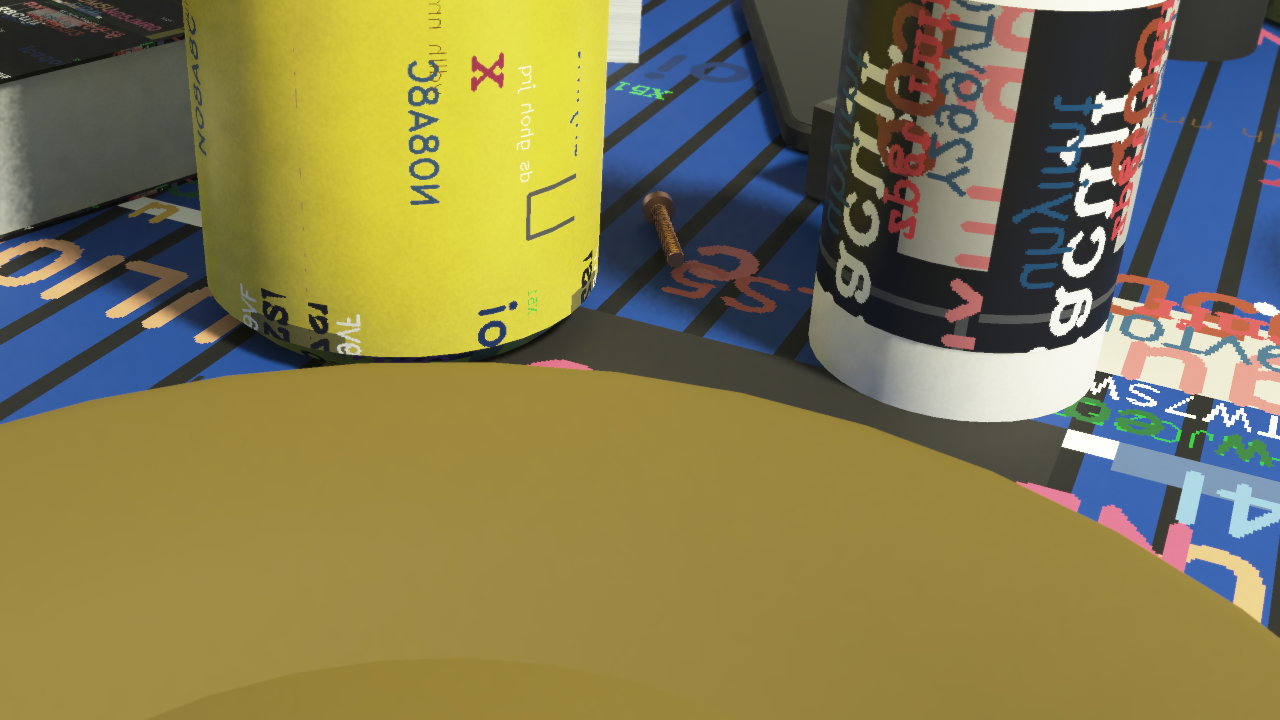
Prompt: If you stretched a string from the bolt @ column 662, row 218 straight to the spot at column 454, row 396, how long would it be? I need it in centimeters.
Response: roughly 11.8 cm

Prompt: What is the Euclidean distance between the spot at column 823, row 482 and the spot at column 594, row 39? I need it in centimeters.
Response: About 10.1 cm, straight-line.

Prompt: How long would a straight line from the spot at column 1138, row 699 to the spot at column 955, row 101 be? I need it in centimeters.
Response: Estimated: 11.0 cm.

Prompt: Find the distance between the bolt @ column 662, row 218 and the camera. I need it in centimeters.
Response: Its depth is about 35.9 cm.

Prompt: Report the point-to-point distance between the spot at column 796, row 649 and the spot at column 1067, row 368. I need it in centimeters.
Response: Best guess: 10.4 cm.

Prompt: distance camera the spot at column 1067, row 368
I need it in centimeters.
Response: 29.9 cm.

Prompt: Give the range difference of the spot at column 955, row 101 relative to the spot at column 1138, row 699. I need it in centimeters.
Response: Around 6.4 cm deeper.

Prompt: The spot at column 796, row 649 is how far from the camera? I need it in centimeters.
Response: The spot at column 796, row 649 sits about 22.4 cm away.

